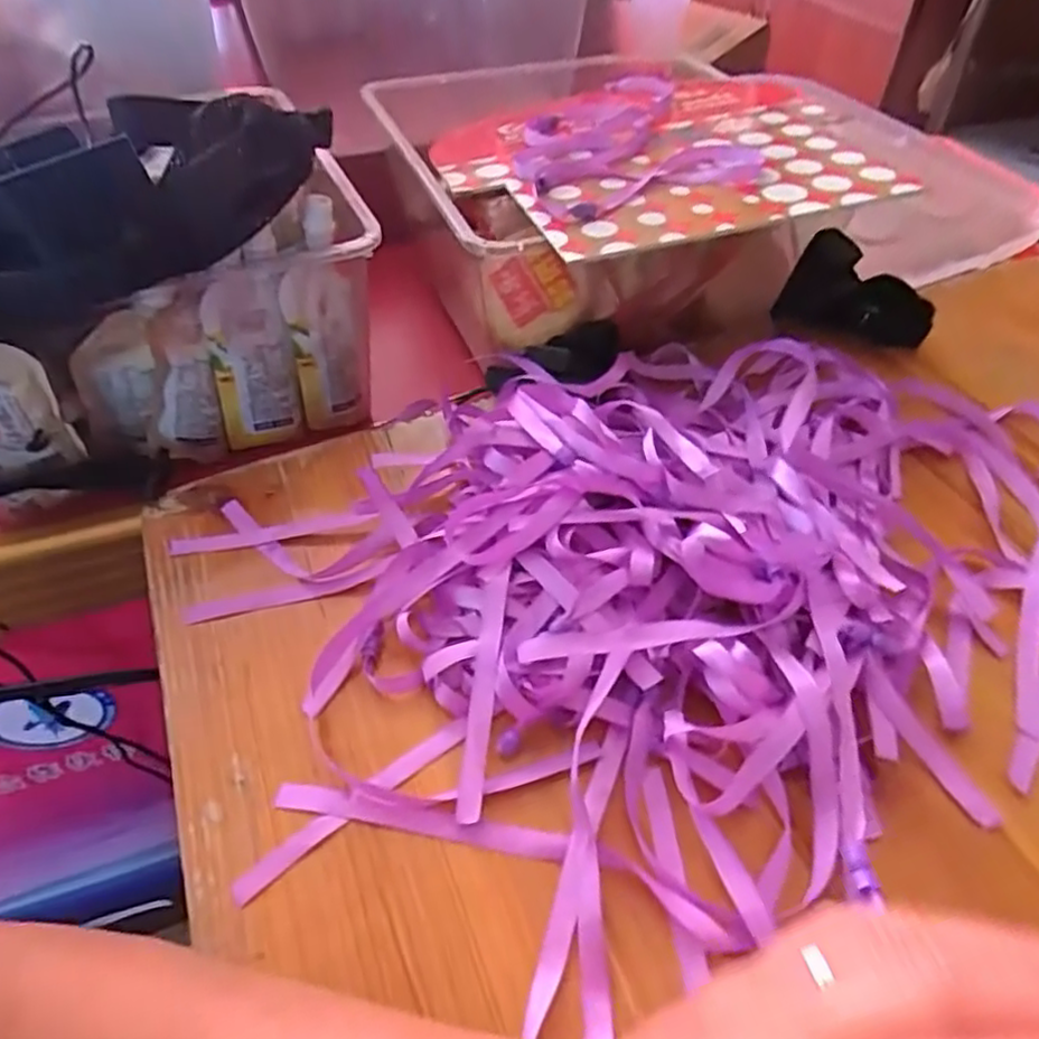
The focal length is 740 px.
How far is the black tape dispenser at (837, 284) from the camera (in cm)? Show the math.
Endpoints: (796, 263), (924, 340)
True size ~ 10.2 cm
Size in the image = sqrt((924 - 796)**2 + (340 - 263)**2) = 149 px
Depth = focal length * true size / size in the image = 740 * 10.2 / 149 = 50.7 cm
